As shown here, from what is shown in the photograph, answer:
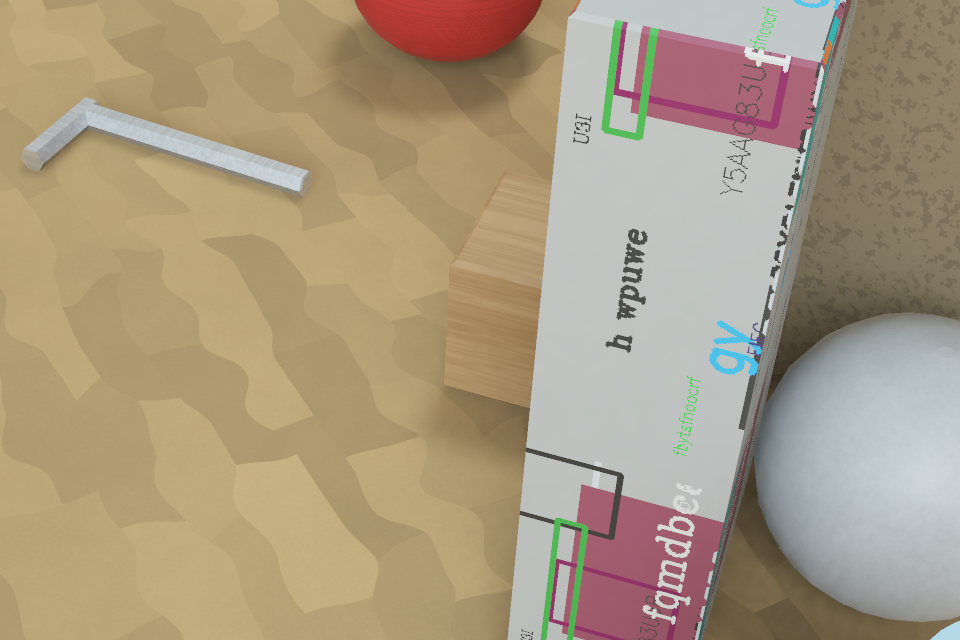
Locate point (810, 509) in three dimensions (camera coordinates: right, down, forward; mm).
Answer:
(68, 39, 329)

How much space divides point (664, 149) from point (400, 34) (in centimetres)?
27.1

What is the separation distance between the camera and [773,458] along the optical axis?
0.338 meters

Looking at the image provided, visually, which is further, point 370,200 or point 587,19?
point 370,200

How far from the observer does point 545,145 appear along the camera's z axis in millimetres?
493

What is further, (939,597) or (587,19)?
(939,597)

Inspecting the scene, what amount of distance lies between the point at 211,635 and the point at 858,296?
0.169 m

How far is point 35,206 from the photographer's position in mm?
457

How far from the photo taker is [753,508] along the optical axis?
1.255ft

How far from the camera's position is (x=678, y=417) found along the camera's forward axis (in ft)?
0.910

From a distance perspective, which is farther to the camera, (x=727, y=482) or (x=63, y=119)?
(x=63, y=119)

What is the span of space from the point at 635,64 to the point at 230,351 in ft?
0.670

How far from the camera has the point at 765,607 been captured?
36.0cm

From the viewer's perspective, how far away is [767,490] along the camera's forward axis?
342mm

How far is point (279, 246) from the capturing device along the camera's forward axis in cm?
44.9

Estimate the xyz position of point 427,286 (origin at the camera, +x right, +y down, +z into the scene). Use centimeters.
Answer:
(-1.4, -0.9, 43.9)

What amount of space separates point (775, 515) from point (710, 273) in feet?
0.332

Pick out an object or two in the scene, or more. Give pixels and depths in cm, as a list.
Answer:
- ball [870, 466]: 31.9 cm
